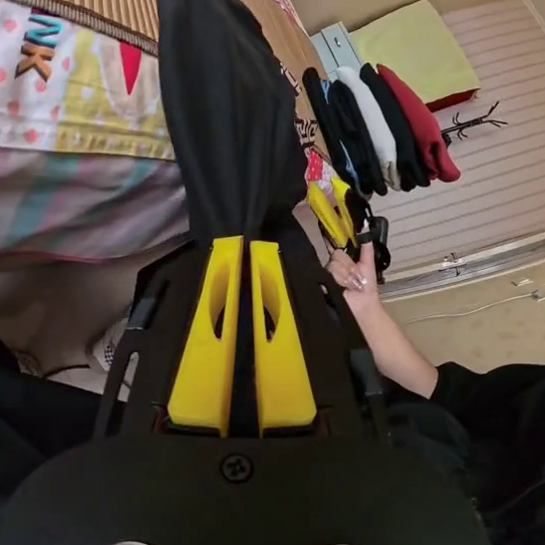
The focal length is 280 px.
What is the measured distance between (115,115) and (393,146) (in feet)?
2.599

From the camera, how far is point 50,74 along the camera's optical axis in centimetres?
12.5

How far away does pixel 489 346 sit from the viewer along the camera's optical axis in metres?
0.968

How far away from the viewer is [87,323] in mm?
705

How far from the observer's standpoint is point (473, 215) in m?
2.380

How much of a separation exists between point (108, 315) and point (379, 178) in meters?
0.937

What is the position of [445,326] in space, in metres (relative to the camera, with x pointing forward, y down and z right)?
(1.305, 0.289, 0.886)

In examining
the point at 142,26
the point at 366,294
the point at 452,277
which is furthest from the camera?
the point at 452,277

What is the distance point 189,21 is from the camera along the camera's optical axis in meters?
0.215

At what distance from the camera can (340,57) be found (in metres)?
2.088

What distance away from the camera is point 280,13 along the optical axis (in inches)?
34.71

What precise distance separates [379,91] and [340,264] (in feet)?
2.292

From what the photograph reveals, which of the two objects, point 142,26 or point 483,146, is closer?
point 142,26

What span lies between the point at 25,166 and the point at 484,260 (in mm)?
2281

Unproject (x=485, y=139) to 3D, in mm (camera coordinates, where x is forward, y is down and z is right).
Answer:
(2151, -1244, 2131)

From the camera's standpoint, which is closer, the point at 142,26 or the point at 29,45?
the point at 29,45

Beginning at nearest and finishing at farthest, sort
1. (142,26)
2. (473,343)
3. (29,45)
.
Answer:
(29,45) < (142,26) < (473,343)

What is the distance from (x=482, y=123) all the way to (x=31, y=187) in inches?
128.72

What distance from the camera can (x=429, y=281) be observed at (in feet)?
6.319

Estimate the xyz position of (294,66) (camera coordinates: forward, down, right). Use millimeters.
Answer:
(772, -663, 83)

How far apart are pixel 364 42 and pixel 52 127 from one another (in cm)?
304.1

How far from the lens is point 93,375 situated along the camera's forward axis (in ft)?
2.262

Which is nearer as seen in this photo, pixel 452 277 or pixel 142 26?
pixel 142 26
